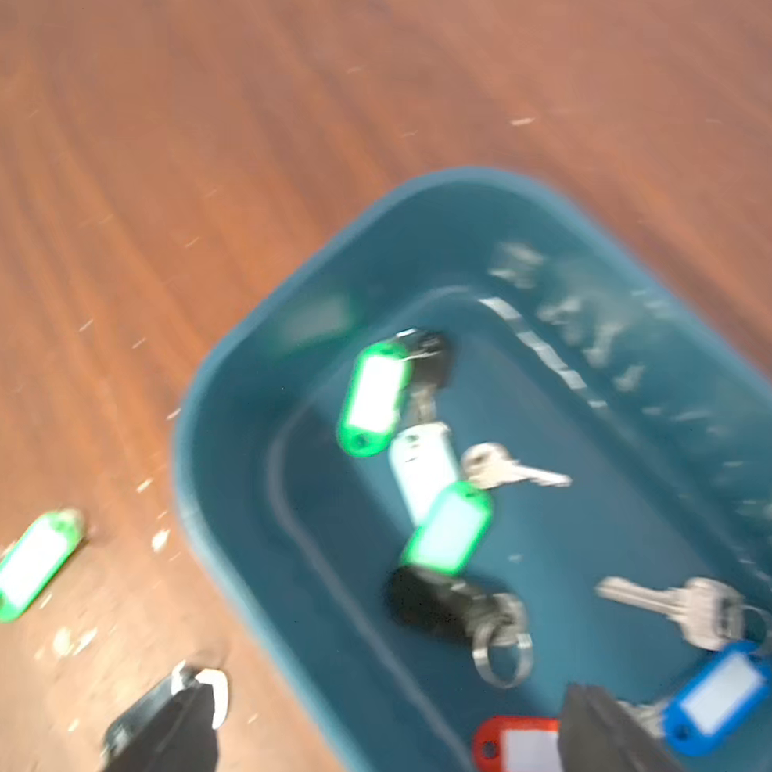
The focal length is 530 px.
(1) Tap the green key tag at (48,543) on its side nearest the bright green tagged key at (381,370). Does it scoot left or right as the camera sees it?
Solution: Left.
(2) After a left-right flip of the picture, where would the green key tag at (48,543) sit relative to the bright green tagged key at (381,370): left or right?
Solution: Right.
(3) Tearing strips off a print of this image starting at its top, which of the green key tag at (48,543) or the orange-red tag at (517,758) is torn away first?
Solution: The green key tag.
